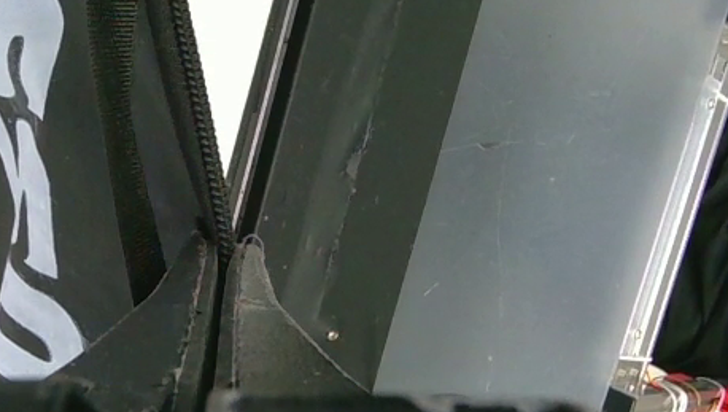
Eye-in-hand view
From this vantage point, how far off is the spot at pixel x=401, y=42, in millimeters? 411mm from the camera.
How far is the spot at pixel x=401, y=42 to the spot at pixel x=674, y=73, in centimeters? Close to 37.5cm.
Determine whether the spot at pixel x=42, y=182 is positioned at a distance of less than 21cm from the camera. yep
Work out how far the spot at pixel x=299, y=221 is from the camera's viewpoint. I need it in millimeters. Around 392mm.
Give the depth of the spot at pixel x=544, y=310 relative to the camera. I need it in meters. The camera is 0.622m from the spot at pixel x=544, y=310.
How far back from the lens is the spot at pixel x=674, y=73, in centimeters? It's about 68.0cm away.
